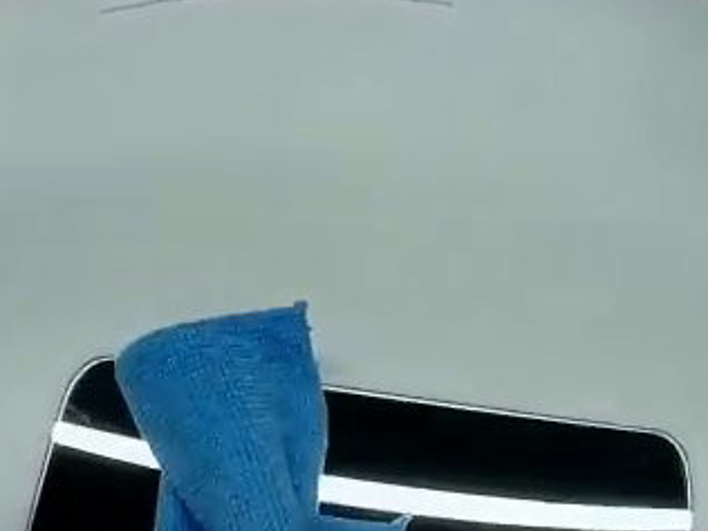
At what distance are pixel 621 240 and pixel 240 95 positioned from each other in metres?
0.209

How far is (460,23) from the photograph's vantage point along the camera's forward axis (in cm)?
32.0

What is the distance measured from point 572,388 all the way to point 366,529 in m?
0.097

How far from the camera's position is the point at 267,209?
19.8cm

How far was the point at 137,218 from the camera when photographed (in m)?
0.194

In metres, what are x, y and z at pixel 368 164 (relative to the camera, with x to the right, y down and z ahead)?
(0.008, -0.047, 0.216)

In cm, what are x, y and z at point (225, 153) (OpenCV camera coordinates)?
(-5.9, -5.6, 21.9)

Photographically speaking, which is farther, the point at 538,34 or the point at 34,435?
the point at 538,34

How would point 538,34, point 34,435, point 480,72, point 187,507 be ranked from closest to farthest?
point 187,507 → point 34,435 → point 480,72 → point 538,34

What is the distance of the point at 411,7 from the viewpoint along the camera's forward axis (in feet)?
1.084

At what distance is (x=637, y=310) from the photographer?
0.181 meters

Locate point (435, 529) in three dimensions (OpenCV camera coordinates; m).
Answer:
(0.028, 0.076, 0.123)

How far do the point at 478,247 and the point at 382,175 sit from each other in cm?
5.4

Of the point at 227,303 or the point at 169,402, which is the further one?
the point at 227,303

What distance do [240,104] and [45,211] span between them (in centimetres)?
11.7

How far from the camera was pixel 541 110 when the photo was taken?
10.10 inches

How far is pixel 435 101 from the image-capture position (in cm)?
25.0

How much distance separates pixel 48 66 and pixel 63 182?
0.169 m

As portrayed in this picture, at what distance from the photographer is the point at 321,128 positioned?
0.231 meters

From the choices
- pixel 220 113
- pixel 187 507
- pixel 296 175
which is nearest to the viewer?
pixel 187 507

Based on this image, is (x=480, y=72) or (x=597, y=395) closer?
(x=597, y=395)

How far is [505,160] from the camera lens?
0.740 feet

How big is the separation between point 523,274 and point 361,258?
0.066 metres
